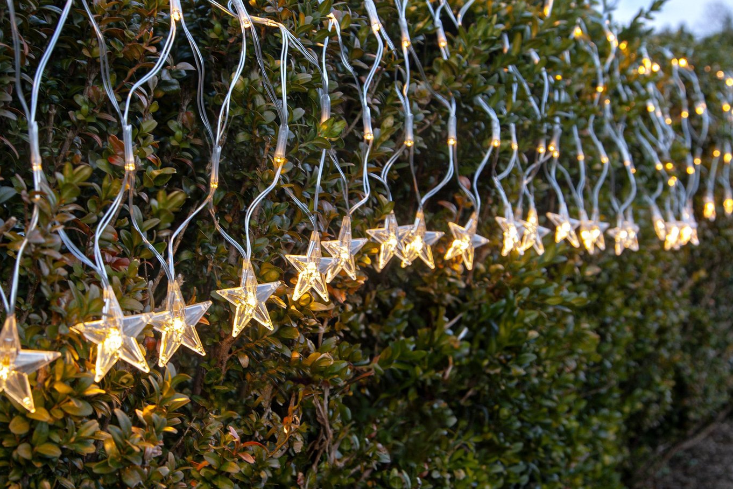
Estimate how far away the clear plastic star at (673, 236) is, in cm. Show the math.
Edges: (675, 220), (675, 249)
Actual span ≈ 16.0 cm
Span in pixels = 249 - 220 = 29 px
Focal length ≈ 740 px
Depth = focal length · actual span / span in pixels = 740 · 16.0 / 29 = 408.3 cm
